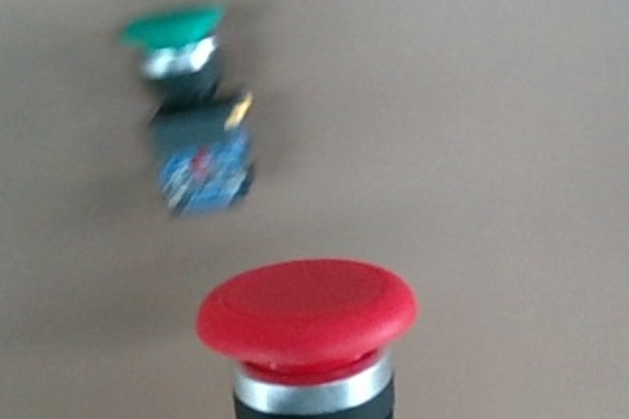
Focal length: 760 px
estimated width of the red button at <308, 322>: 3.9 centimeters
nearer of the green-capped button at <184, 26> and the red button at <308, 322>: The red button
